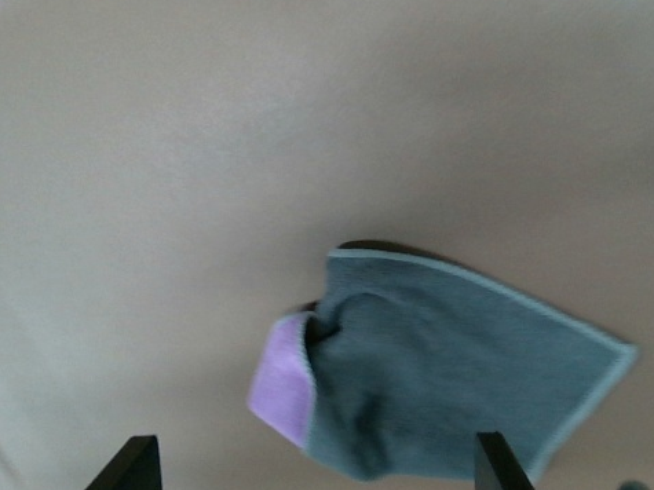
What is the depth value of the towel at column 420, row 354?
Answer:
approx. 34.2cm
Give your best guess for how wide the towel at column 420, row 354 is.
Answer:
approx. 19.5cm
